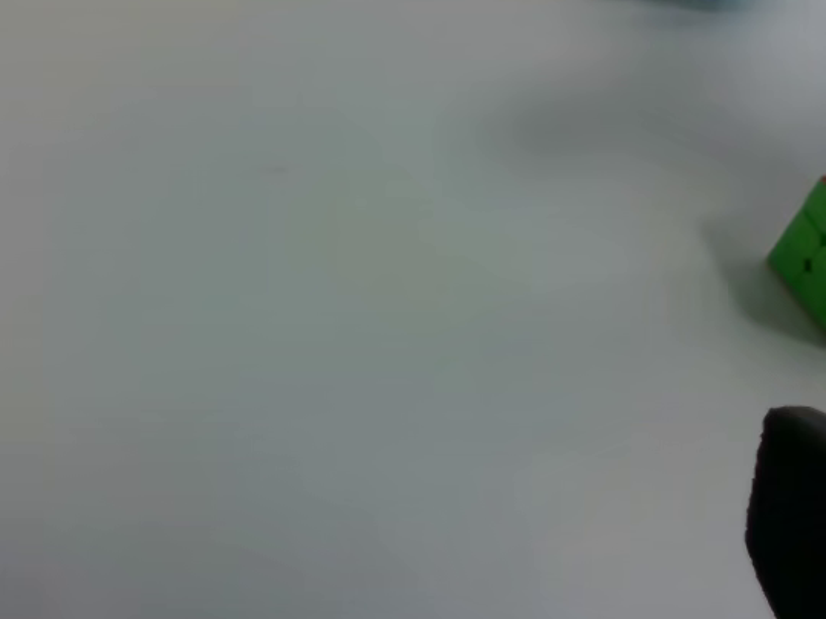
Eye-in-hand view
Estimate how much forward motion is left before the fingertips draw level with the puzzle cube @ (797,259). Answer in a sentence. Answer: Depth-wise, along the approach, the puzzle cube @ (797,259) lies in front of the fingers by 11.2 in.
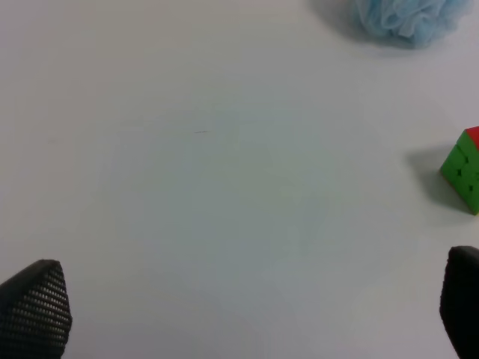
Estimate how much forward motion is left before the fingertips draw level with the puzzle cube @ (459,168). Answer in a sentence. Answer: Depth-wise, along the approach, the puzzle cube @ (459,168) lies in front of the fingers by 11.1 in.
